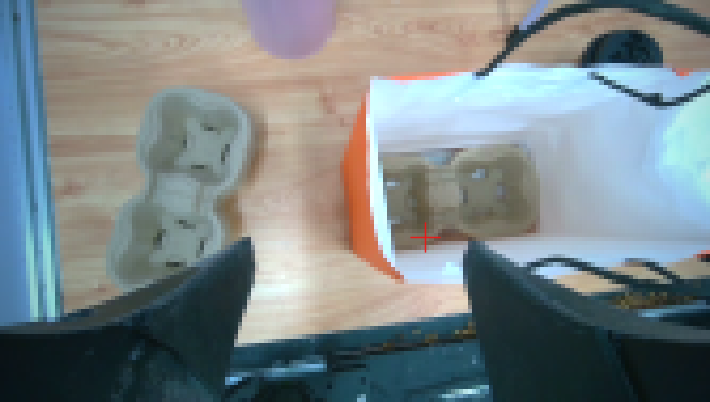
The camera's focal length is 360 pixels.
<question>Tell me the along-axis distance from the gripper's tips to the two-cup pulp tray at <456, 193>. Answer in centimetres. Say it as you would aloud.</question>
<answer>nineteen centimetres</answer>
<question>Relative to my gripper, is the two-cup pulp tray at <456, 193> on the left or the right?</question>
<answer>right</answer>
